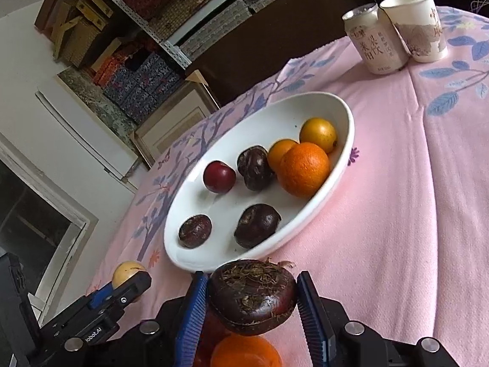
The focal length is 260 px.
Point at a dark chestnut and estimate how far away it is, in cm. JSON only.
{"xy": [195, 230], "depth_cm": 28.5}
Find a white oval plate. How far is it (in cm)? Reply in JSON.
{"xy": [281, 120], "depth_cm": 34.6}
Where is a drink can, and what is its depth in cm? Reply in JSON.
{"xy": [368, 27], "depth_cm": 23.5}
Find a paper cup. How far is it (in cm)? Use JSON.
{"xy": [411, 20], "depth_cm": 19.4}
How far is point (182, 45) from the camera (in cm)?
108.0
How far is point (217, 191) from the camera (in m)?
0.325
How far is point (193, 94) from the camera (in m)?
1.176
